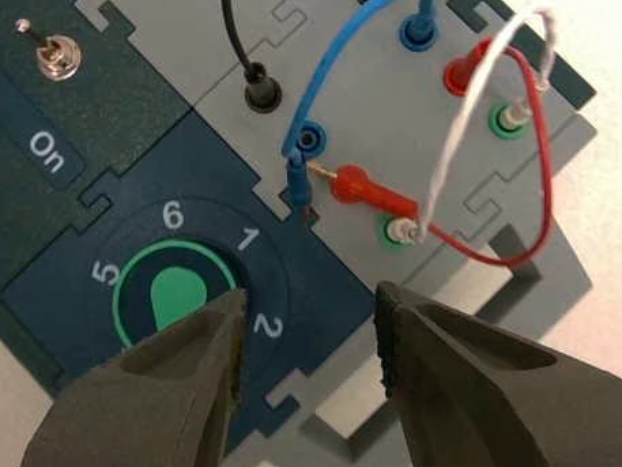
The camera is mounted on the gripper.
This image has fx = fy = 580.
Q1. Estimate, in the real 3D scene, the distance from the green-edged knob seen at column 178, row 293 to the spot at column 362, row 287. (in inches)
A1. Roughly 2.5 inches.

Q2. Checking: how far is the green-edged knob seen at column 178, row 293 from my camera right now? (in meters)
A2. About 0.186 meters.

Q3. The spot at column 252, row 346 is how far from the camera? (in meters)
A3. Depth: 0.207 meters.

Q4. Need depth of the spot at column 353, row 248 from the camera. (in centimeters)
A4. Around 20.8 centimeters.

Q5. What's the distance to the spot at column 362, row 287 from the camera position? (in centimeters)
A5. 20.8 centimeters.

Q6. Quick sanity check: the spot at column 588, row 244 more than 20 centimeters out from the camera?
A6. Yep.

